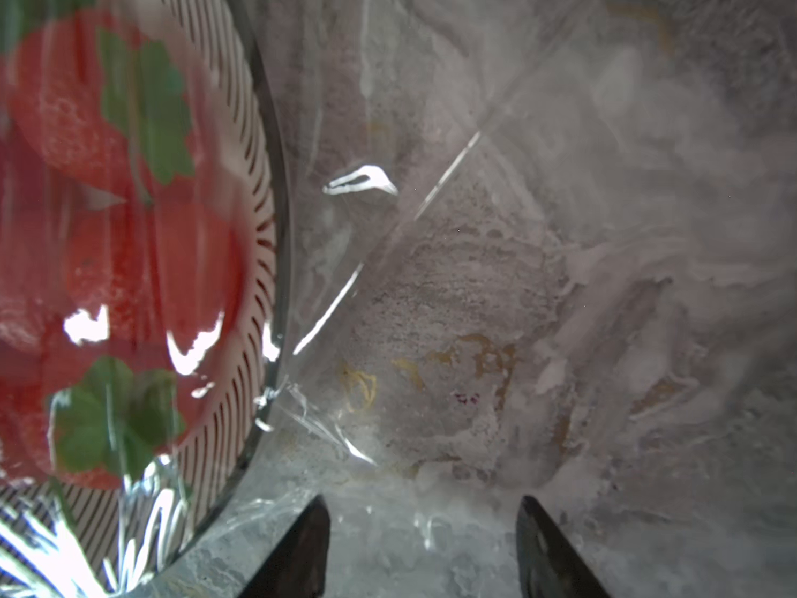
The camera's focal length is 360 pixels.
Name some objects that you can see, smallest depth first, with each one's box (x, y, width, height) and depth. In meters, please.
- red strawberry: [9, 9, 196, 189], 0.084 m
- red strawberry: [18, 332, 181, 157], 0.088 m

